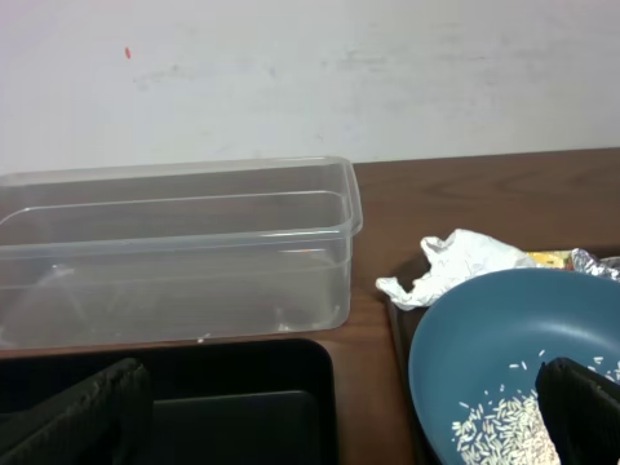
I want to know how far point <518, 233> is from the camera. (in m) 0.431 m
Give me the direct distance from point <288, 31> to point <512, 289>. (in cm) 41.7 cm
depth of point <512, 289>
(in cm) 29.7 cm
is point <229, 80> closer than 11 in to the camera No
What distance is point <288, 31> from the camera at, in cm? 53.3 cm
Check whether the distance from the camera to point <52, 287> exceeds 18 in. No
